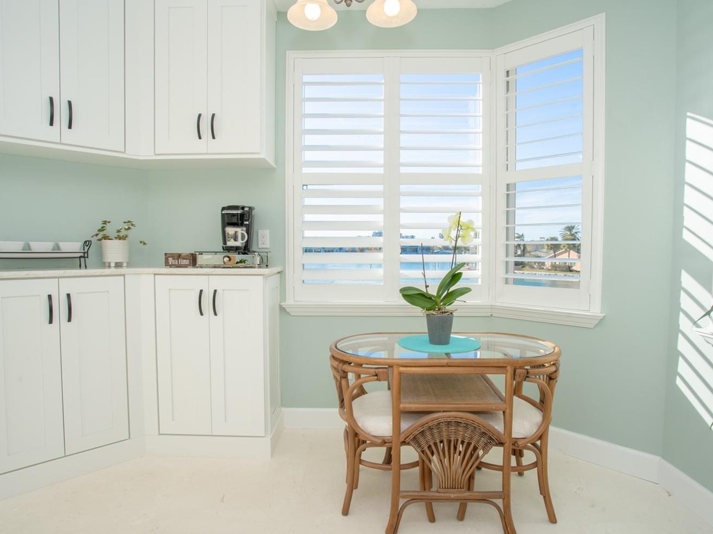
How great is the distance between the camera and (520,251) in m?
2.60

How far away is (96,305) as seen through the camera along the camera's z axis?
222 centimetres

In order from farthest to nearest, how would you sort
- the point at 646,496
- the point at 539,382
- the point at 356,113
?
the point at 356,113 → the point at 646,496 → the point at 539,382

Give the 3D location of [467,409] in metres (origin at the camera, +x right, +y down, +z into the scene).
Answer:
(0.45, 0.57, 1.62)

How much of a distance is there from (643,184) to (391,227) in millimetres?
1419

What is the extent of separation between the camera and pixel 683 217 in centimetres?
201

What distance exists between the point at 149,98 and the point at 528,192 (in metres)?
2.38

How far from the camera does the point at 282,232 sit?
2.77m

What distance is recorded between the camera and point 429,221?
2690 mm

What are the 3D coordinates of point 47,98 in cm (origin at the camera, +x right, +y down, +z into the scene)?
(-164, -89, 216)

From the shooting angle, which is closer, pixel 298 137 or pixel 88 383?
pixel 88 383

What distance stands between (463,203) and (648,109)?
1.08m

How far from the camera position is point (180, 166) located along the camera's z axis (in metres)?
2.69

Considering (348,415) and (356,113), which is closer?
(348,415)

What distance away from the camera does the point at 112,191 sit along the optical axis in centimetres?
266

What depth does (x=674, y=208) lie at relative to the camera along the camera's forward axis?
2076 millimetres

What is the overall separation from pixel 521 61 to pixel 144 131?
2358mm

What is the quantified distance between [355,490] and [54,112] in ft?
8.38

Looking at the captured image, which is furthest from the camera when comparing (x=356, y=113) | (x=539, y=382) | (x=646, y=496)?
(x=356, y=113)

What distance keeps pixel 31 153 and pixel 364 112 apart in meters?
2.01

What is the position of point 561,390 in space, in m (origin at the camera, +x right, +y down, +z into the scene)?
(1.24, 0.75, 2.45)

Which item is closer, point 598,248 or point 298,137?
point 598,248

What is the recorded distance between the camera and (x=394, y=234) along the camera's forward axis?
272 cm
